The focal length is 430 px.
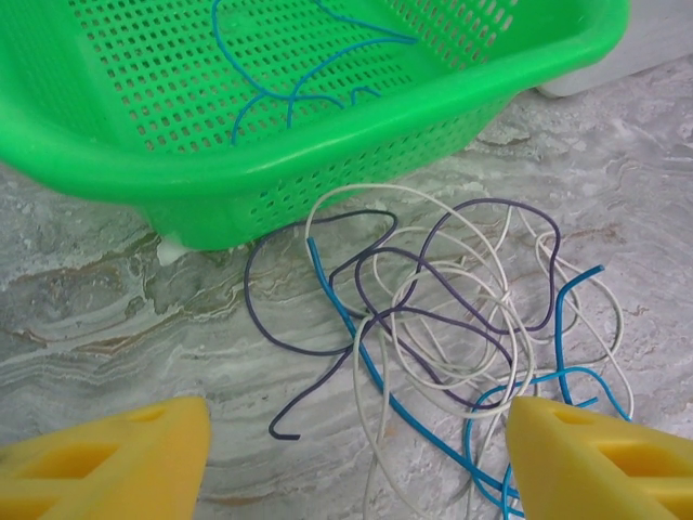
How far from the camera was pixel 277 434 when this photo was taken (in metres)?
0.168

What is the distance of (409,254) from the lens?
0.214 meters

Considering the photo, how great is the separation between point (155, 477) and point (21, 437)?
12.5 cm

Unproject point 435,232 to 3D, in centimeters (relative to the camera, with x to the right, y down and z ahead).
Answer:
(4.5, -1.5, 22.6)

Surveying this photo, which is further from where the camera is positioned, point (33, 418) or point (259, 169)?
point (33, 418)

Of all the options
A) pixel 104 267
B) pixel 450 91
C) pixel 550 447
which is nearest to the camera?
pixel 550 447

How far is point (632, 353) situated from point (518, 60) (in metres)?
0.156

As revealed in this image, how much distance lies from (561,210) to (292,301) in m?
0.167

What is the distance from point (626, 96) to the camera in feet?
1.034

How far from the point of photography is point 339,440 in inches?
6.72

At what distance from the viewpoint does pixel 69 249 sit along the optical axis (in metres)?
0.190

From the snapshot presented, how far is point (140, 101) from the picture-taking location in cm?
23.2

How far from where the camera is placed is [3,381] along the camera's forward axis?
6.35 inches

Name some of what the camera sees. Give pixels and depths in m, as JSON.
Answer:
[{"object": "green basket", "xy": [325, 163], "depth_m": 0.120}, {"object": "grey-marbled table", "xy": [108, 314], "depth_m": 0.180}]

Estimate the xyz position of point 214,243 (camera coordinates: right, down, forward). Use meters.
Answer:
(-0.059, -0.008, 0.184)

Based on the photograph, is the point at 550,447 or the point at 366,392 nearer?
the point at 550,447

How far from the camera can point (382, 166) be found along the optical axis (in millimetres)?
193

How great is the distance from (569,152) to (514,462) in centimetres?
24.2
